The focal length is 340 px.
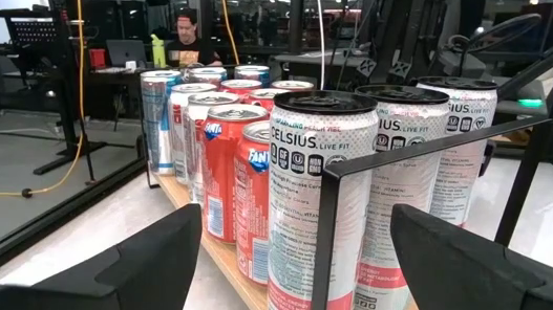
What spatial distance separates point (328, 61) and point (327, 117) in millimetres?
973

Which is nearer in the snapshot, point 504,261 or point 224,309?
point 504,261

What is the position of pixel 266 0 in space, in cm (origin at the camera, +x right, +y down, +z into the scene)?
(-10.8, -153.7, 337.6)

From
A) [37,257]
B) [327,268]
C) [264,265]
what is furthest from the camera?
[37,257]

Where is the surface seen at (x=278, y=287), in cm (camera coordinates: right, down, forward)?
(0.1, 8.0, 20.5)

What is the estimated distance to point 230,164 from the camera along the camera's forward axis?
0.276m

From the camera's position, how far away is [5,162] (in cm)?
261.9

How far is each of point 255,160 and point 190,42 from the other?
2.663 m

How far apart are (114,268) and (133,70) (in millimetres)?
2258

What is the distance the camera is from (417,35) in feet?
1.882

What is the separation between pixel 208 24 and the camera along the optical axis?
311.1 cm

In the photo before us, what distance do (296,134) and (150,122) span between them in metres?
0.330

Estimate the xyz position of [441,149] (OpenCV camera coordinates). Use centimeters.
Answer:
(8.5, -0.3, 17.9)

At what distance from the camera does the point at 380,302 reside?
0.754ft

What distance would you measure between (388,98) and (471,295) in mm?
135

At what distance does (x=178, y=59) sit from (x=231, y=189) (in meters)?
2.398

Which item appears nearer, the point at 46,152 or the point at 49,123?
the point at 46,152

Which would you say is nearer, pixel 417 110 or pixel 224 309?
pixel 417 110

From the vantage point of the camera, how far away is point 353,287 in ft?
0.664

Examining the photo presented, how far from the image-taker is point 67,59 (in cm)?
192.7

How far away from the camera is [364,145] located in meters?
0.165

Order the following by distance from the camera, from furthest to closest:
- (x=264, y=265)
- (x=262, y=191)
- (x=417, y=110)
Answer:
(x=264, y=265) → (x=262, y=191) → (x=417, y=110)

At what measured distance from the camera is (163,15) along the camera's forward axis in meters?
3.258
